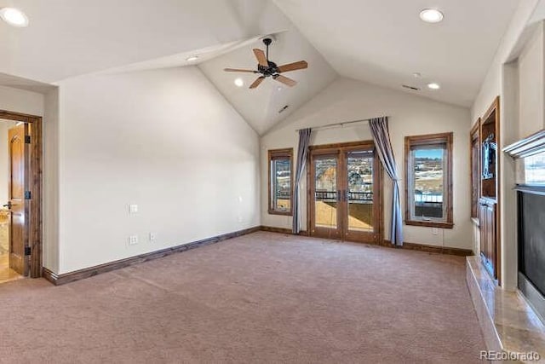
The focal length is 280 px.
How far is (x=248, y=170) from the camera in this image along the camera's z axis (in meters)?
7.18

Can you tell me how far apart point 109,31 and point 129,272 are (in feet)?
10.4

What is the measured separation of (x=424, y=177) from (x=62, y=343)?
5.80m

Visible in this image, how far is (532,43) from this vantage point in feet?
7.29

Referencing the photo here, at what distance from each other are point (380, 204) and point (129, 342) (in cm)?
491

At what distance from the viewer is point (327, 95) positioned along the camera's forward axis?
21.1ft

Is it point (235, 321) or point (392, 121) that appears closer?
point (235, 321)

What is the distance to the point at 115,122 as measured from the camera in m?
4.30

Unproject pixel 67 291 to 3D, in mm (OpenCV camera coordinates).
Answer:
(-2522, 1342, 3449)

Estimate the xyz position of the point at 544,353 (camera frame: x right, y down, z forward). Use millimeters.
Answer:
(1712, 1077, 1763)

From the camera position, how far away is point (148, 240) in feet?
15.6

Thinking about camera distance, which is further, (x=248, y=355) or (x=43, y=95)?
(x=43, y=95)

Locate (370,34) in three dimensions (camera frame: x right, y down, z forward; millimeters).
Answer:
(1189, -1796, 3414)

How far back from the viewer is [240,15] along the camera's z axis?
3.68 metres

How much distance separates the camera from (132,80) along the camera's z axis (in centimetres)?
451

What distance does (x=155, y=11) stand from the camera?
298 centimetres

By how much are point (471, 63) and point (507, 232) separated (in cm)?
199

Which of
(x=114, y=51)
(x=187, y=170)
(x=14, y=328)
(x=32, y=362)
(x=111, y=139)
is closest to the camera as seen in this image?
(x=32, y=362)

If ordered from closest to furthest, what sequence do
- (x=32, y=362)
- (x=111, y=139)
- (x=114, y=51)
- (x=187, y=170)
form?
(x=32, y=362), (x=114, y=51), (x=111, y=139), (x=187, y=170)

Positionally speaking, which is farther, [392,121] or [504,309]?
[392,121]

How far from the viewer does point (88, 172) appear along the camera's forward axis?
13.1ft

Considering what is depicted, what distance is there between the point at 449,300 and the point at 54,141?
17.3 ft

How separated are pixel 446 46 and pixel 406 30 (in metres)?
0.50
